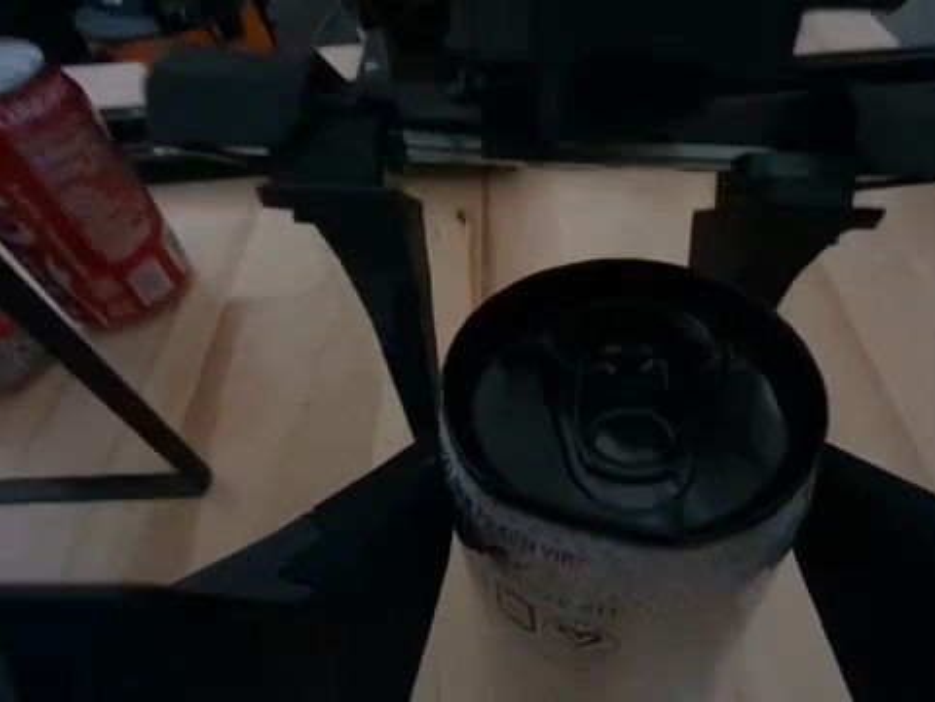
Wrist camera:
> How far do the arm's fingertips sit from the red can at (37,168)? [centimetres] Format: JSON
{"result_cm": 29.1}
